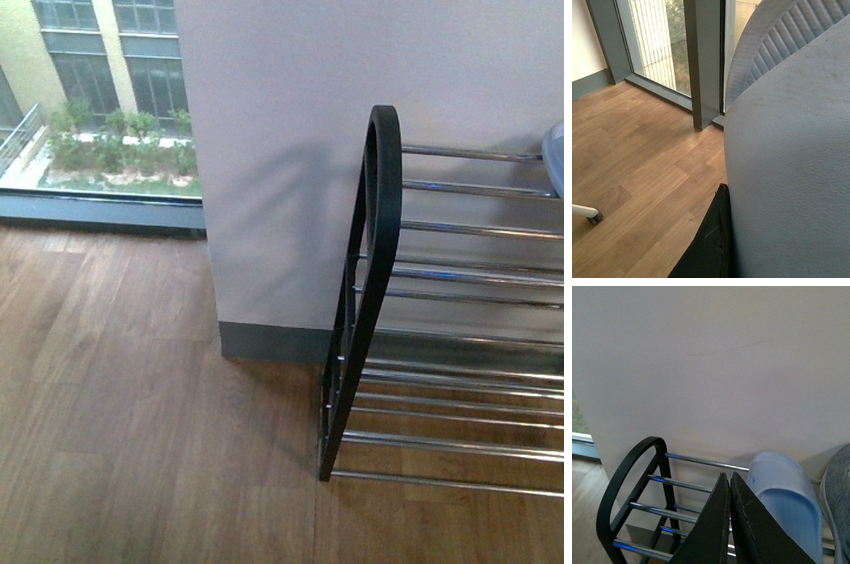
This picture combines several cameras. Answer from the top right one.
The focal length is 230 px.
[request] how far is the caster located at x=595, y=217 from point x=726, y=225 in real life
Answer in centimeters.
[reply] 87.5
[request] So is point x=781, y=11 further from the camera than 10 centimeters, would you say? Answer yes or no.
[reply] no
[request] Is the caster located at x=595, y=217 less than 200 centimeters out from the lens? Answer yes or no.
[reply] yes
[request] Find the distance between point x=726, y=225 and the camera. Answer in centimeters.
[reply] 7.2
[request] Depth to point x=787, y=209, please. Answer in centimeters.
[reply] 6.7
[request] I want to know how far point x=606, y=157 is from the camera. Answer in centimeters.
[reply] 105.8
